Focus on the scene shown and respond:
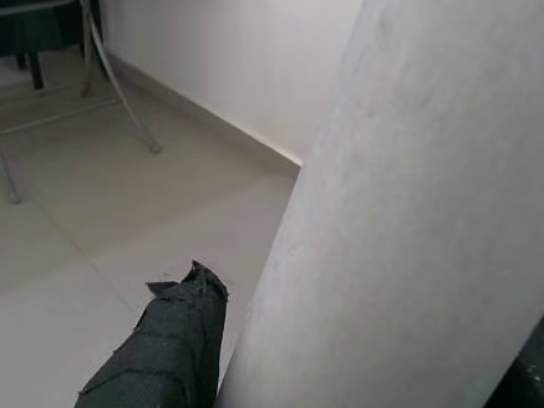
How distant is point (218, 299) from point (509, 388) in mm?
49

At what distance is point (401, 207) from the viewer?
5.6 centimetres

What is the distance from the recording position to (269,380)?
0.217 feet

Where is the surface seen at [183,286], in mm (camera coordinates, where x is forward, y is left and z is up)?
(90, 15, -15)

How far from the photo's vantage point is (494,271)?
0.179ft

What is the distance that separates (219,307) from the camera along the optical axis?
9.0 centimetres

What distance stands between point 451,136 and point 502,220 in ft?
0.04

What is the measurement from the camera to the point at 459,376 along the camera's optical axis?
0.06m

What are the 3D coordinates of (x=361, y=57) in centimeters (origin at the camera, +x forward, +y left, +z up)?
(6.1, -1.1, 1.7)

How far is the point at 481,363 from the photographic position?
59 millimetres

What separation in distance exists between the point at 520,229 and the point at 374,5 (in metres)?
0.03

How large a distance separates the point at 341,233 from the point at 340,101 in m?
0.02

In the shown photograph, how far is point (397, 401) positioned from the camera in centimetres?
5.8

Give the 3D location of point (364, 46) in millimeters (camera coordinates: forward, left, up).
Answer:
(61, -11, 19)

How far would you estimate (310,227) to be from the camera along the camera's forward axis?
6.3cm

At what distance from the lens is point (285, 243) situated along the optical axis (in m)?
0.07
